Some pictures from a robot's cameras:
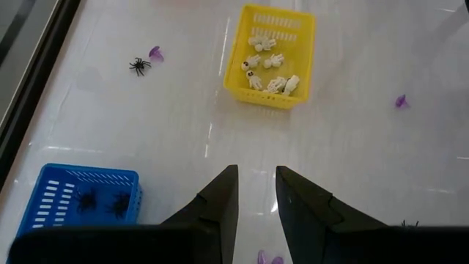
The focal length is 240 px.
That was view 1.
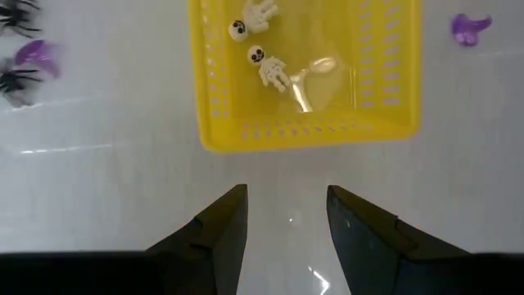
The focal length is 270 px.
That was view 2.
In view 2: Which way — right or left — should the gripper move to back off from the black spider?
right
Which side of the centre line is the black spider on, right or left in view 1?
left
